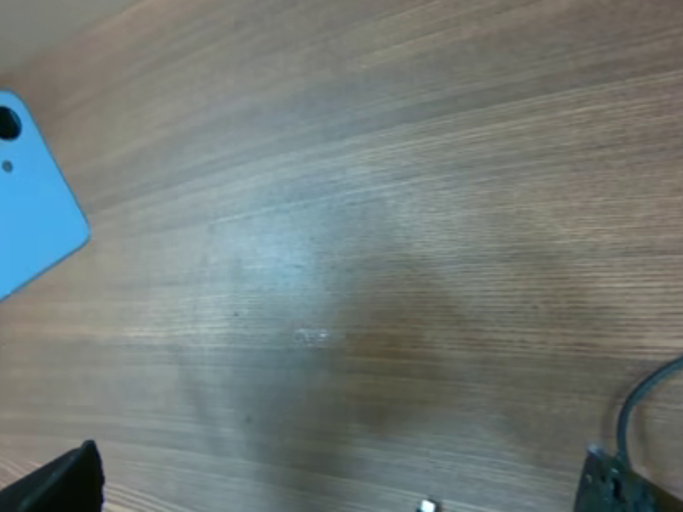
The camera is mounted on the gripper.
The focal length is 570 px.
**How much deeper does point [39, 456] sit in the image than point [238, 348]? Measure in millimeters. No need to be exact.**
110 millimetres

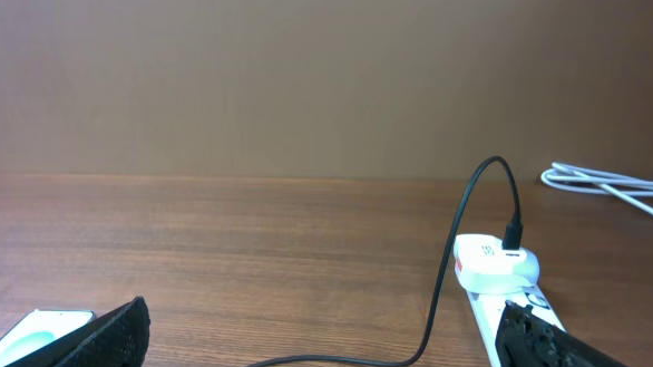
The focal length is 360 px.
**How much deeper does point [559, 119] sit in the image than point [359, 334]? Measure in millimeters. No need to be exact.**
251 millimetres

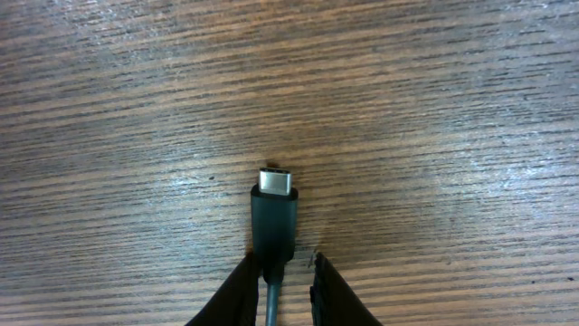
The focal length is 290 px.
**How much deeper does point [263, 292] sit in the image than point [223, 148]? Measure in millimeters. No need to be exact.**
29 millimetres

